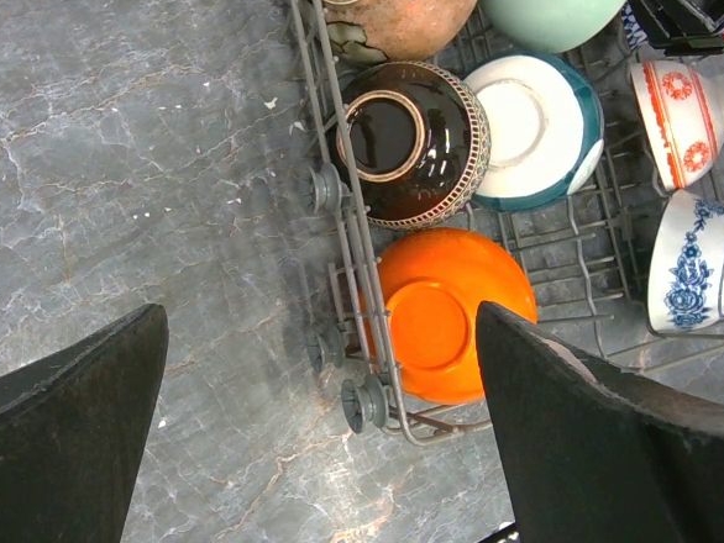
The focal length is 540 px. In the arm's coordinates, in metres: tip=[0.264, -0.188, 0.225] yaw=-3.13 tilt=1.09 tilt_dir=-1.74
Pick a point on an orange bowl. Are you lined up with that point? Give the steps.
Orange bowl: pixel (446, 270)
Where the gripper would land, going straight down: (217, 333)
Gap right in the image ≈ 0.119 m
Gap up in the image ≈ 0.035 m
Image right, in the arm's axes = (cos(yaw), sin(yaw)) = (cos(-3.13), sin(-3.13)) = (-1.000, -0.012)
Image up, in the arm's axes = (-sin(yaw), cos(yaw)) = (0.012, -1.000)
Move = gap right · image right + gap up · image up = 0.119 · (-1.000, -0.012) + 0.035 · (0.012, -1.000) = (-0.119, -0.036) m
Goal = tip + move = (0.264, -0.188) + (-0.119, -0.036) = (0.145, -0.224) m
Distance to move = √((-0.119)² + (-0.036)²) = 0.124 m
Lined up (within 0.02 m)? 0.124 ≥ 0.02, so no
